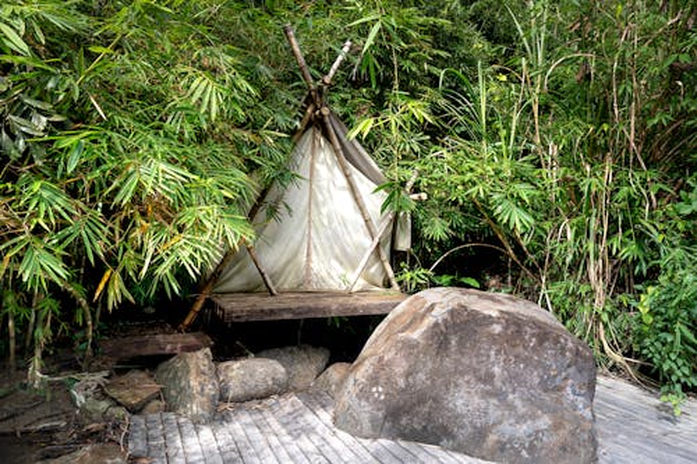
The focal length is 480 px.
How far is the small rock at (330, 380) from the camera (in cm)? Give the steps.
Edges: (346, 362), (326, 395)
Physical span ≈ 27.1 cm
Span in pixels = √((346 - 326)² + (395 - 362)²) = 39 px
Distance = focal length · physical span / span in pixels = 480 · 27.1 / 39 = 333.5 cm
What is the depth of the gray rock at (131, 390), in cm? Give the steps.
Edges: (117, 402), (149, 374)
Physical span ≈ 26.6 cm
Span in pixels = √((149 - 117)² + (402 - 374)²) = 43 px
Distance = focal length · physical span / span in pixels = 480 · 26.6 / 43 = 296.9 cm
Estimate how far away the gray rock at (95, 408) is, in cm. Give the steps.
Edges: (78, 406), (112, 406)
Physical span ≈ 19.8 cm
Span in pixels = 112 - 78 = 34 px
Distance = focal length · physical span / span in pixels = 480 · 19.8 / 34 = 279.5 cm
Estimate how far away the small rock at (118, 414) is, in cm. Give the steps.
Edges: (105, 414), (130, 414)
Physical span ≈ 14.4 cm
Span in pixels = 130 - 105 = 25 px
Distance = focal length · physical span / span in pixels = 480 · 14.4 / 25 = 276.5 cm
